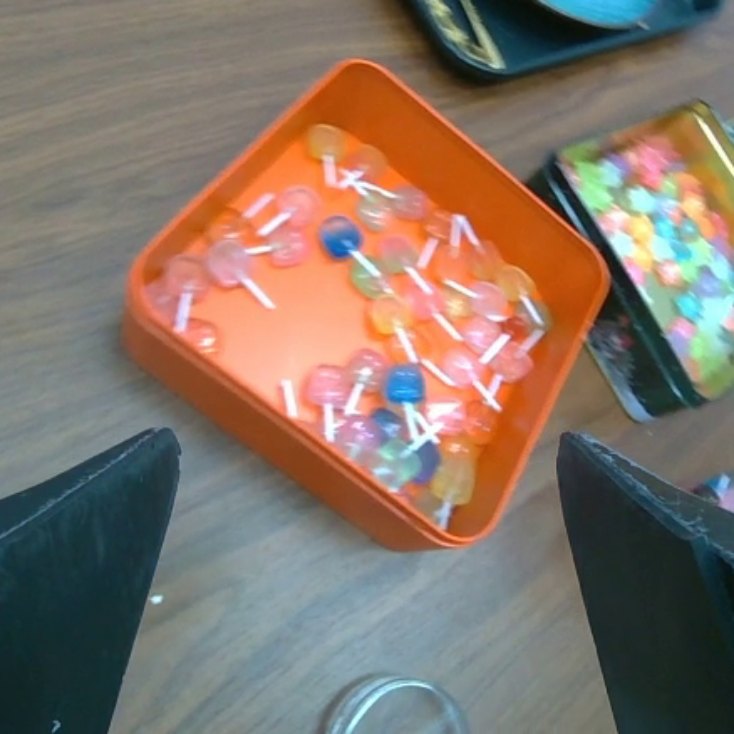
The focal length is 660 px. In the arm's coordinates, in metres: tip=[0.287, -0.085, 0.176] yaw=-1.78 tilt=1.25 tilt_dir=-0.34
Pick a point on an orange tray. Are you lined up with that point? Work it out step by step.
Orange tray: pixel (315, 324)
Spot straight below the gripper: (242, 522)
Gap right in the image ≈ 0.027 m
Gap up in the image ≈ 0.099 m
Image right, in the arm's axes = (cos(yaw), sin(yaw)) = (cos(-1.78), sin(-1.78)) = (-0.208, -0.978)
Image up, in the arm's axes = (-sin(yaw), cos(yaw)) = (0.978, -0.208)
Move = gap right · image right + gap up · image up = 0.027 · (-0.208, -0.978) + 0.099 · (0.978, -0.208) = (0.091, -0.047) m
New position = tip + move = (0.287, -0.085) + (0.091, -0.047) = (0.378, -0.132) m
Length of the move = √(0.091² + (-0.047)²) = 0.102 m
Lined up (within 0.02 m)? 0.102 ≥ 0.02, so no
